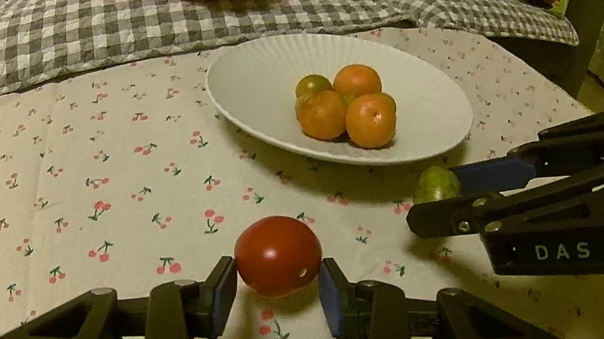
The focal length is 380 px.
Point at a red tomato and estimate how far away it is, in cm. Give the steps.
Position in the image: (277, 257)
Opposite edges: (241, 277), (314, 233)
Size in pixels = √((314 − 241)² + (277 − 233)²) = 85 px
Physical size ≈ 3.4 cm
Depth = focal length × physical size ÷ size in pixels = 380 × 3.4 ÷ 85 = 15.2 cm
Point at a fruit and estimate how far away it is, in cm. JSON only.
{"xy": [435, 183], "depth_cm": 18.8}
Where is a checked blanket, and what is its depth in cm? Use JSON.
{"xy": [130, 13], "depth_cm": 38.2}
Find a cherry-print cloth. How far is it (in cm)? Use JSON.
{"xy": [54, 166], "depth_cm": 25.5}
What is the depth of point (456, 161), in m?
0.277
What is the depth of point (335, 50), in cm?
35.9
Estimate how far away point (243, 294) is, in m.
0.187
